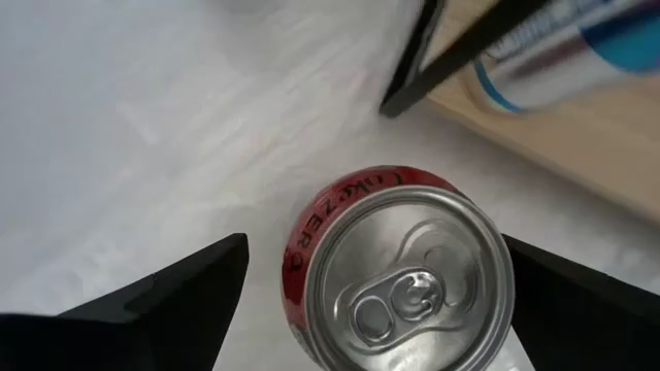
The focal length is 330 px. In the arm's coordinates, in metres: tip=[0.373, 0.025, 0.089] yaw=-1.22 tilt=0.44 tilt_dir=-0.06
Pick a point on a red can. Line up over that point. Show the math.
Red can: pixel (401, 273)
Spot straight below the gripper: (363, 246)
Error right in the picture ≈ 0.002 m
Error up in the picture ≈ -0.003 m
Picture right, in the arm's axes = (cos(yaw), sin(yaw)) = (cos(-1.22), sin(-1.22)) = (0.344, -0.939)
Picture up, in the arm's axes = (-sin(yaw), cos(yaw)) = (0.939, 0.344)
Move = error right × picture right + error up × picture up = 0.002 × (0.344, -0.939) + (-0.003) × (0.939, 0.344) = (-0.002, -0.003) m
New position = tip + move = (0.373, 0.025) + (-0.002, -0.003) = (0.371, 0.022) m
Distance to move = √((-0.002)² + (-0.003)²) = 0.004 m
Already lined up (within 0.02 m)? 0.004 < 0.02, so yes
